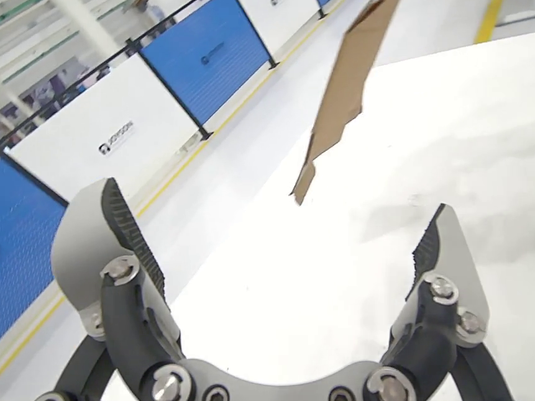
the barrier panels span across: 0.89m
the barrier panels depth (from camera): 3.13m
